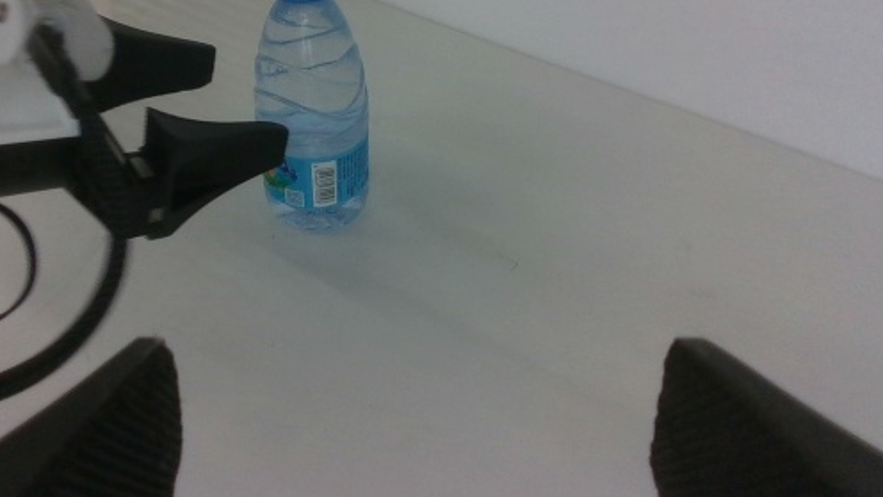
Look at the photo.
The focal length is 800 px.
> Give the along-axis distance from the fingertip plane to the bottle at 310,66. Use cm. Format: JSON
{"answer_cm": 29.6}
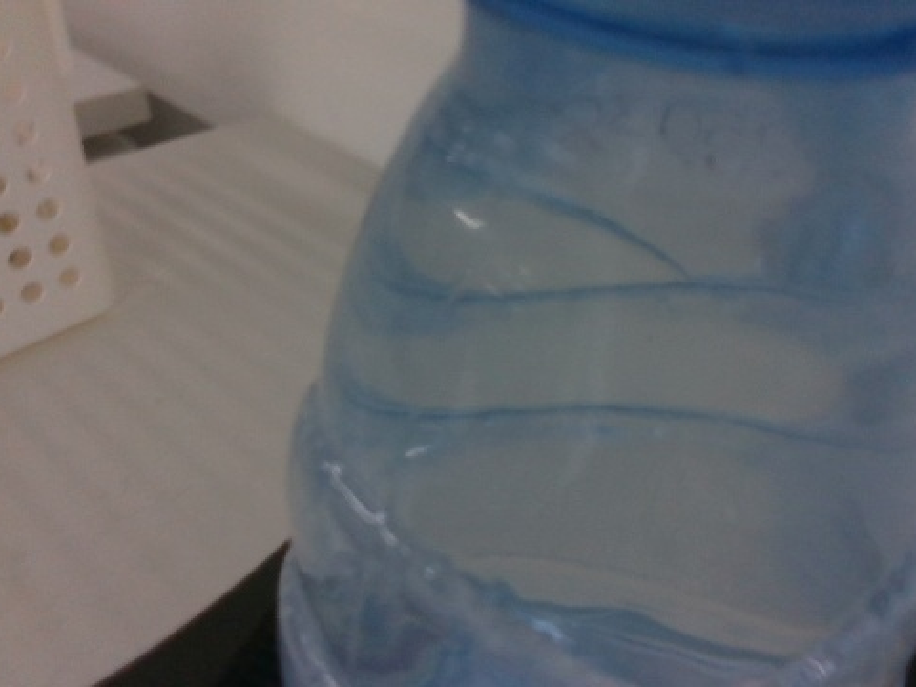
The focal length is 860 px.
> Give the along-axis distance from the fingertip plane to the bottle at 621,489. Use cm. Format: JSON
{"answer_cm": 20.8}
